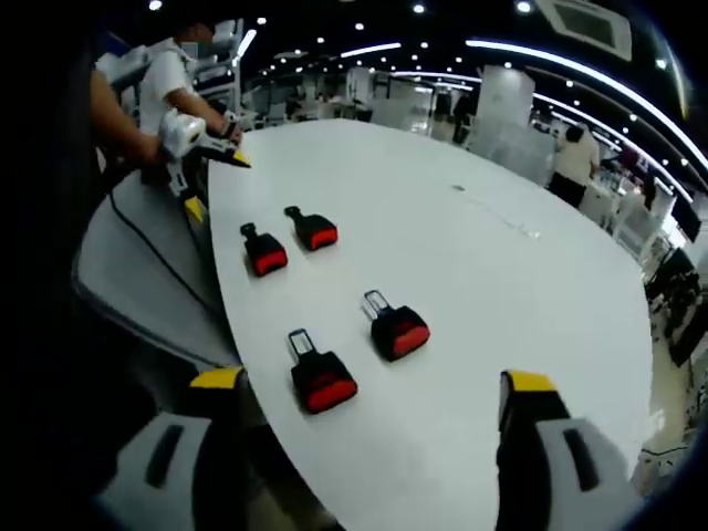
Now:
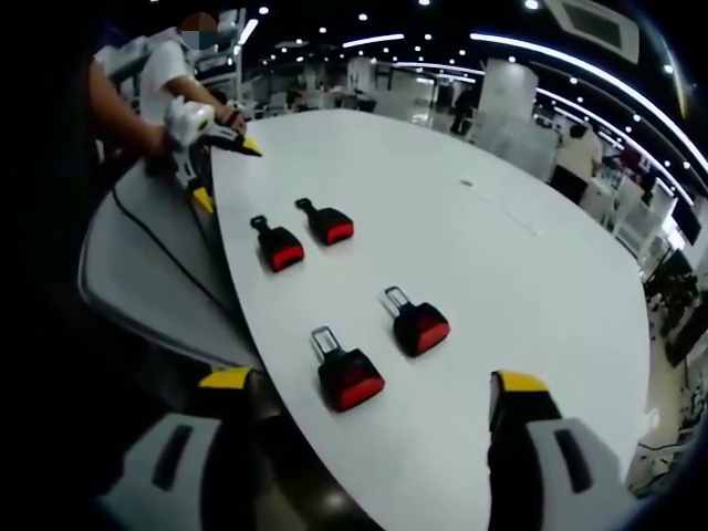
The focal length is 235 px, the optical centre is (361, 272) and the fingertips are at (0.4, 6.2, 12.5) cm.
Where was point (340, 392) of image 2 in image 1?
[312, 394]
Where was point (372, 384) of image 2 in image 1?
[344, 387]
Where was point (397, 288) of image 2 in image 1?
[377, 291]
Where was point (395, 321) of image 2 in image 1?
[372, 324]
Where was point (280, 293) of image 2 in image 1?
[263, 297]
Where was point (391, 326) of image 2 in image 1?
[369, 330]
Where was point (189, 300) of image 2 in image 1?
[179, 303]
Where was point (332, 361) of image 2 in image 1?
[305, 362]
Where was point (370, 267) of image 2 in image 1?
[353, 271]
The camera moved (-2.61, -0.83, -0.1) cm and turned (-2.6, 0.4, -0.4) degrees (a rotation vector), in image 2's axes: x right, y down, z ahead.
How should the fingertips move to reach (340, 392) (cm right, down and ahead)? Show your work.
Same point in image 1: (312, 394)
Lens distortion: too large to triangulate
Depth by eye ≈ 18.1 cm
Right of the camera ≈ -1.8 cm
Down from the camera ≈ 10.2 cm
From the fingertips = (right, down, depth) − fingertips = (-1.8, 10.2, 18.1) − (0.4, 6.2, 12.5) = (-2.2, 4.0, 5.6) cm
Would closing now pinch that exact spot? no
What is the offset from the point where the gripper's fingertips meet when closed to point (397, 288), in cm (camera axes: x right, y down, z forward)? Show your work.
Same point in image 1: (377, 291)
Lens distortion: small
With the camera's turn undone = (377, 291) rotated by (2.6, -0.4, 0.4) degrees = (375, 280)
Shift in x = 375 − 397 = -22 px
Pixels from centre = 375 − 361 = 14 px
Depth = (focal length × move right − pixels from centre × move ahead) / shift = (235 × (-2.61) − 14 × (-0.1)) / (-22) = (-613.35 − (-1.4)) / (-22) = -611.95 / (-22) = 27.8 cm
Right of the camera = (x − centre x) × depth / focal length = (397 − 361) × 27.8 / 235 = 4.3 cm
Down from the camera = (y − centre y) × depth / focal length = (288 − 272) × 27.8 / 235 = 1.9 cm
From the fingertips = (right, down, depth) − fingertips = (4.3, 1.9, 27.8) − (0.4, 6.2, 12.5) = (3.9, -4.3, 15.3) cm
Would closing now pinch that exact spot? no
